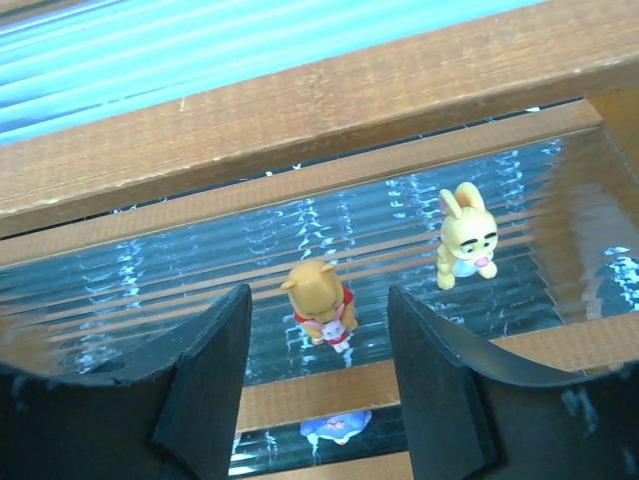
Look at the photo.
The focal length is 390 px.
Input: distance camera the orange bear toy at (321, 292)
Use centimeters. A rough figure will do.
Output: 16
Input: Give me the side offset to the yellow rabbit toy at (464, 240), measured from the fingertips. Use centimeters. A rough figure will do. Positive means left.
Output: -6
Input: Tell me how far into the scene the yellow rabbit toy at (464, 240) sits, measured from the camera. Use centimeters. A rough figure will do.
Output: 17
